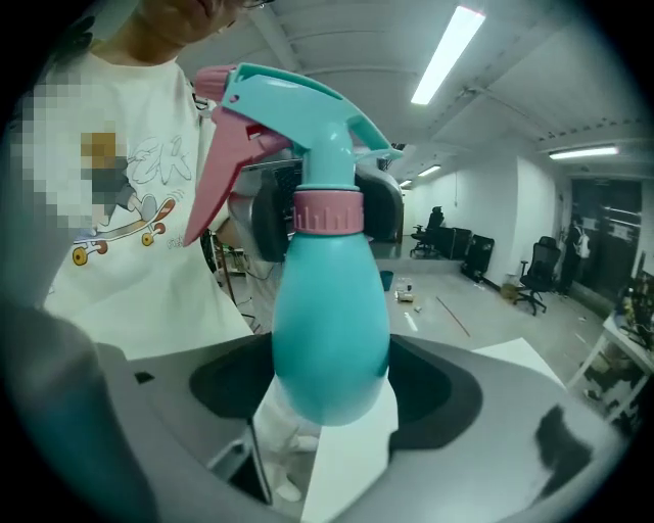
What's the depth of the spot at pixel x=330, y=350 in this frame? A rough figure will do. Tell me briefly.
I'd estimate 69 millimetres.

